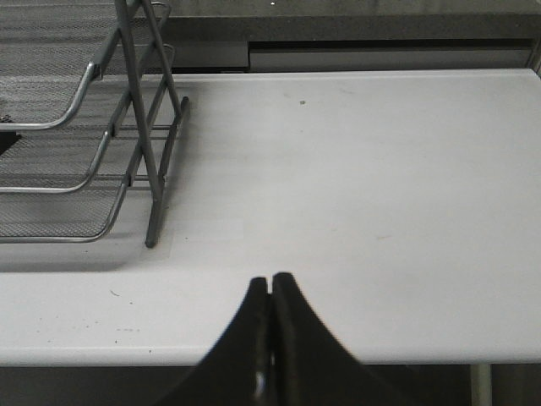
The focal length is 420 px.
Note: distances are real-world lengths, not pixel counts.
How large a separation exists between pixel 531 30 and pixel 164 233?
2.000ft

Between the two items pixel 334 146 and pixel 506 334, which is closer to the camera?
pixel 506 334

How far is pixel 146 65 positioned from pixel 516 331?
0.440 meters

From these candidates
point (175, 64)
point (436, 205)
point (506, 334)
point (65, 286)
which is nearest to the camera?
point (506, 334)

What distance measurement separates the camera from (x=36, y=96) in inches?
13.58

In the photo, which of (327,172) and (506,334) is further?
(327,172)

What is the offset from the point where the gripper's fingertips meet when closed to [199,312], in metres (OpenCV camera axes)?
(-0.066, 0.077, 0.265)

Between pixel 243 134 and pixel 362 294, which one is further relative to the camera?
pixel 243 134

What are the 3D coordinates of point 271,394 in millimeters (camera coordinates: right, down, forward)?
(1, 40, 83)

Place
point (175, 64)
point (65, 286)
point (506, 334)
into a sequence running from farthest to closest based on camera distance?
point (175, 64) > point (65, 286) > point (506, 334)

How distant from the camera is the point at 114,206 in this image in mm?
394

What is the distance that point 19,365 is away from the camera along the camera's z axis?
14.00 inches

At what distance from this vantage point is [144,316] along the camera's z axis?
0.379 meters

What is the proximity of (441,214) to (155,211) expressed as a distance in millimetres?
316

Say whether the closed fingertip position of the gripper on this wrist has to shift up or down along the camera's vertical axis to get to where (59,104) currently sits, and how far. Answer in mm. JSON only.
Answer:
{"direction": "up", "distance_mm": 102}

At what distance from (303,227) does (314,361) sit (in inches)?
15.04

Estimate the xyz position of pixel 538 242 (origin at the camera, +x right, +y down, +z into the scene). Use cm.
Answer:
(27.9, 5.1, 43.3)

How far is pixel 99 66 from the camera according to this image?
32.5 cm

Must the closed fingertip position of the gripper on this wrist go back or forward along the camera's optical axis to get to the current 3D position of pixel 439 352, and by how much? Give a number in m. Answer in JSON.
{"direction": "forward", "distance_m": 0.236}

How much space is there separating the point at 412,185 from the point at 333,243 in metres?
0.134

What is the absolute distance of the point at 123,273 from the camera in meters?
0.413

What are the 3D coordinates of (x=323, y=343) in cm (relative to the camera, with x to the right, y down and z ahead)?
(1.0, 2.8, 7.8)

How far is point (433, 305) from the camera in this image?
383 millimetres

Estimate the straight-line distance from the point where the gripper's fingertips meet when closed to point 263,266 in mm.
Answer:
303

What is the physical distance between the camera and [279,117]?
602mm

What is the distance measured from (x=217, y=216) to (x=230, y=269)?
2.87 inches

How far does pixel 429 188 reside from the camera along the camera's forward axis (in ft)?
1.619
